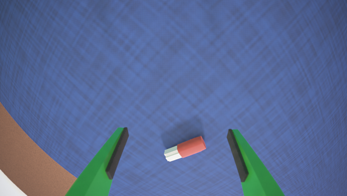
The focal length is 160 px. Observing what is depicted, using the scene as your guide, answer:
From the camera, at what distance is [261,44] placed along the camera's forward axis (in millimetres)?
116

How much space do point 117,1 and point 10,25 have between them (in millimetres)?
158

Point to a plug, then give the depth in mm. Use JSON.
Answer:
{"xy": [185, 149], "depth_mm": 147}

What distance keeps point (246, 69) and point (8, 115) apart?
224.9cm

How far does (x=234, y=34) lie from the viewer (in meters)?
0.115

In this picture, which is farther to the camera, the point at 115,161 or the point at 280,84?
the point at 280,84

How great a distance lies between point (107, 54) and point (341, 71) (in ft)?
0.877

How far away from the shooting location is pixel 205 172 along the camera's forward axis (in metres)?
0.175

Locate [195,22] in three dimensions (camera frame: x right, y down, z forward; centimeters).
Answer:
(1.7, -5.8, 11.3)

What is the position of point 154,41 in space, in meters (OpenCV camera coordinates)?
(-0.015, -0.045, 0.120)

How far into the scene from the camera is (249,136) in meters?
0.153

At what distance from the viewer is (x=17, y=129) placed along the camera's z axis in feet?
3.942

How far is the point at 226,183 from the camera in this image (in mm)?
184

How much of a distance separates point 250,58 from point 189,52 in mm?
54

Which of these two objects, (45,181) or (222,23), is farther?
(45,181)

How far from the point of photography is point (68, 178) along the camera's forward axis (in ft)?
4.691

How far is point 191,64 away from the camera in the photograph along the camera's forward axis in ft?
0.414
